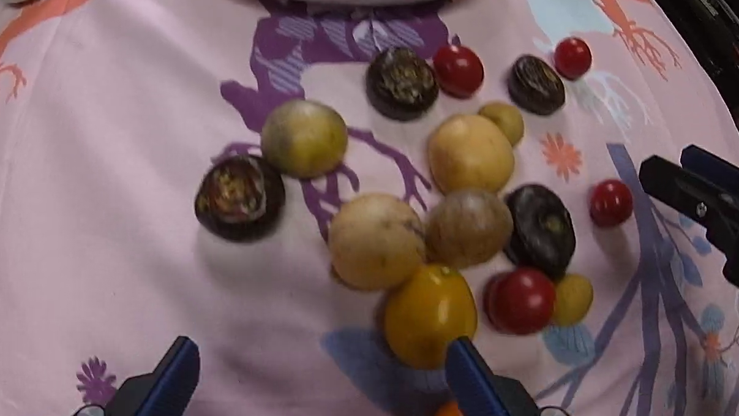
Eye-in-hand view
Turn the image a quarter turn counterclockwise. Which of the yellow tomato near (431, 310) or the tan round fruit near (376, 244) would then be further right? the yellow tomato
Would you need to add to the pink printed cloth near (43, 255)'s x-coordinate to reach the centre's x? yes
